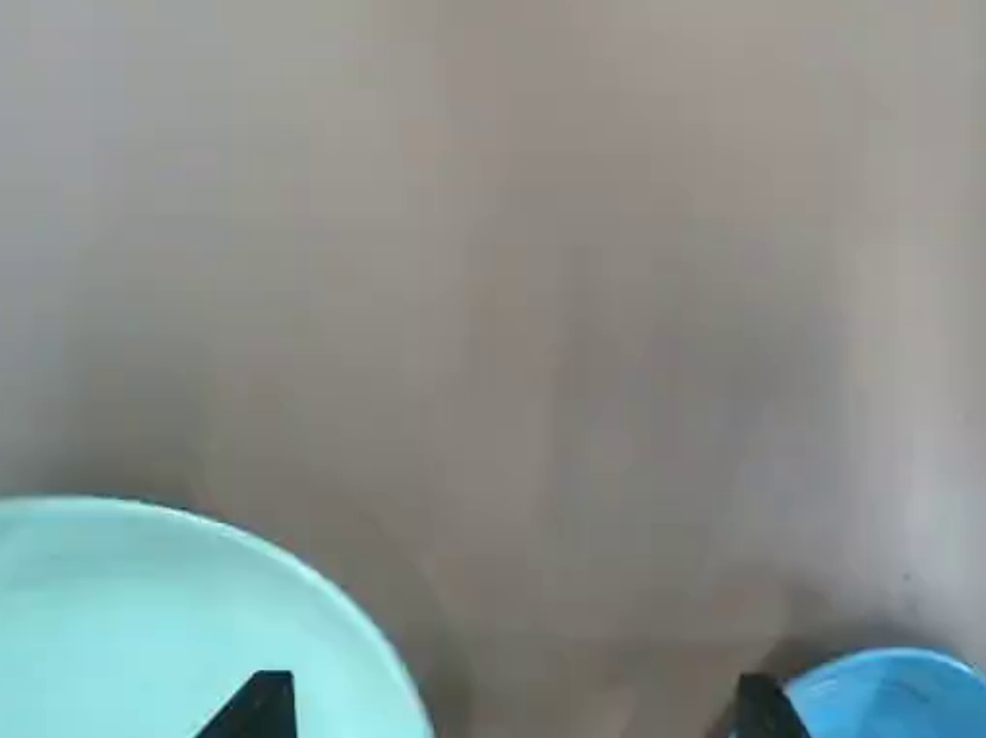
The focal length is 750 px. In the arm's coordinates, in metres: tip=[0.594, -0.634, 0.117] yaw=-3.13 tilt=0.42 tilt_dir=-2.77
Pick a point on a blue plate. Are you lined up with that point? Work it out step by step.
Blue plate: at (909, 711)
Going straight down, the gripper lands at: (420, 594)
Offset right in the picture ≈ 0.205 m
Offset up in the picture ≈ -0.063 m
Picture right, in the arm's axes = (cos(yaw), sin(yaw)) = (cos(-3.13), sin(-3.13)) = (-1.000, -0.012)
Picture up, in the arm's axes = (-sin(yaw), cos(yaw)) = (0.012, -1.000)
Move = offset right × picture right + offset up × picture up = 0.205 × (-1.000, -0.012) + (-0.063) × (0.012, -1.000) = (-0.206, 0.061) m
Goal = tip + move = (0.594, -0.634) + (-0.206, 0.061) = (0.388, -0.573) m
Length of the move = √((-0.206)² + 0.061²) = 0.215 m
Lined up (within 0.02 m)? 0.215 ≥ 0.02, so no
